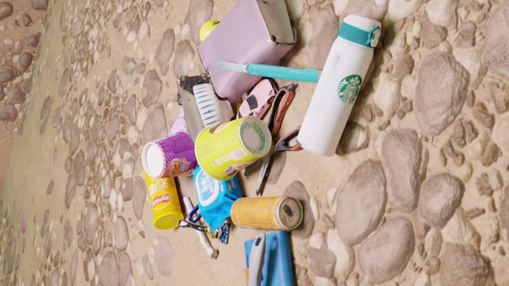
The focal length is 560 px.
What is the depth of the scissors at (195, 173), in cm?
121.6
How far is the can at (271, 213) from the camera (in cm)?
100.6
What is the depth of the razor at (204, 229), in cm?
118.5
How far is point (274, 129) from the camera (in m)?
1.04
